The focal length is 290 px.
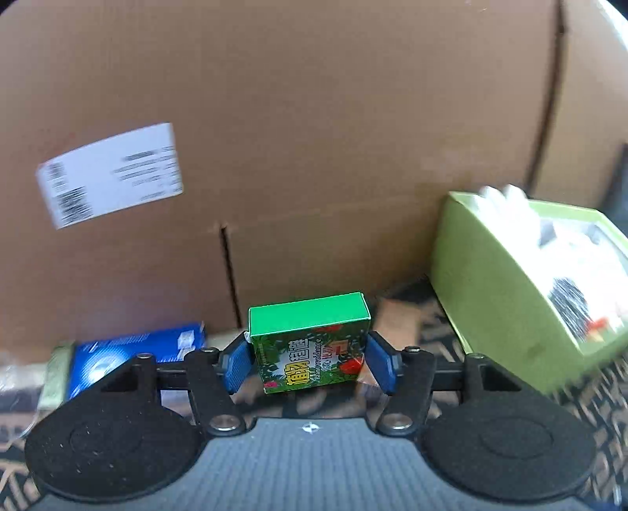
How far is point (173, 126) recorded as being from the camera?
121 millimetres

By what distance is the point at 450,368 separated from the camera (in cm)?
8.7

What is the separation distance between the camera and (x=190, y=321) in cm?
19.7

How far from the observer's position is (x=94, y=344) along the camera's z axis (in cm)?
17.0

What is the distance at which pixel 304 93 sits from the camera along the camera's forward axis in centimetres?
13.6

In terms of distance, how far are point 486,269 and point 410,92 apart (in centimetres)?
12.8

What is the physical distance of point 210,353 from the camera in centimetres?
10.2

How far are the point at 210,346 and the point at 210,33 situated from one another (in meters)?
0.201

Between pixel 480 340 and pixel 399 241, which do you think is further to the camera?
pixel 399 241

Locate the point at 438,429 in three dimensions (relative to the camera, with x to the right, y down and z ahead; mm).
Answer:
(28, 36, 52)

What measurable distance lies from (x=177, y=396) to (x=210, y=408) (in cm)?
12.1

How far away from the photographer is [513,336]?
14.2 cm

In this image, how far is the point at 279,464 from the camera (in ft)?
0.153

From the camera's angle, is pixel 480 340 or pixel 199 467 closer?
pixel 199 467

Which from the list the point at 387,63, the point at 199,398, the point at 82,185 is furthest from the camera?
the point at 387,63

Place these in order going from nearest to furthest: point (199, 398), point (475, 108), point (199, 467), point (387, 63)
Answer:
point (199, 467), point (199, 398), point (387, 63), point (475, 108)

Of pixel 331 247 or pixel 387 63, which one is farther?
pixel 331 247

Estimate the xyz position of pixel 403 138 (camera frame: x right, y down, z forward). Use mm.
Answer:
(62, -84, 175)

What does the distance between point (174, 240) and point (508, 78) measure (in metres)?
0.291

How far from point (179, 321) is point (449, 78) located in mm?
259

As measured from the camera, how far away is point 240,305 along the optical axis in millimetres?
206

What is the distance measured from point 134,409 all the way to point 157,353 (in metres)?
0.136

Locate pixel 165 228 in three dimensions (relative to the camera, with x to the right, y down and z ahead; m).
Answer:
(-0.082, -0.021, 0.151)
